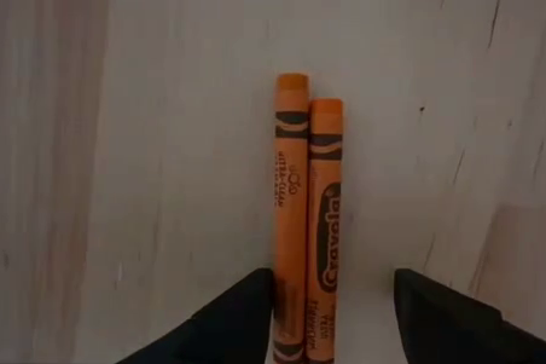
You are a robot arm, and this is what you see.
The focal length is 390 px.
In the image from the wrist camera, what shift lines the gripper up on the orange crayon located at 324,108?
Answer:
Move the gripper 5mm to the left and 49mm up.
